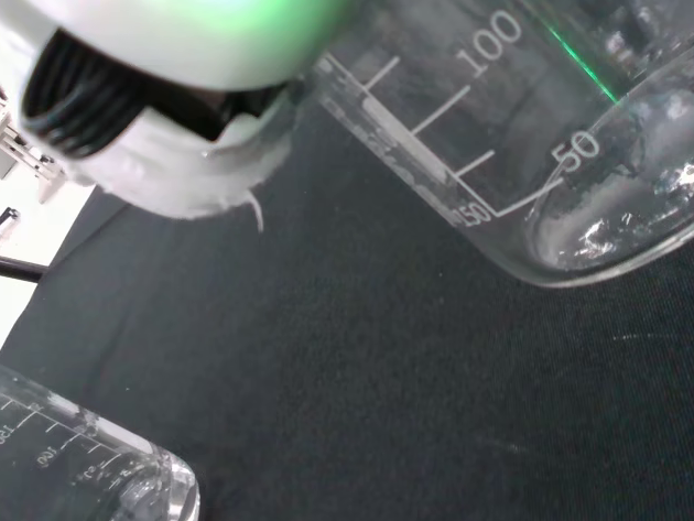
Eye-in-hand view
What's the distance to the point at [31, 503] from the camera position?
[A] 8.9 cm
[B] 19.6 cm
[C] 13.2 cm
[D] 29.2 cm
[B] 19.6 cm
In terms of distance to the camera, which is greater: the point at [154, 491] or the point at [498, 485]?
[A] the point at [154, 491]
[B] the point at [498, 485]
[A] the point at [154, 491]
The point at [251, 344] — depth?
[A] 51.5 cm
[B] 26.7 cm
[B] 26.7 cm
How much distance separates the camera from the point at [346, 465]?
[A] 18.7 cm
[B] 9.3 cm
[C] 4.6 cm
[A] 18.7 cm
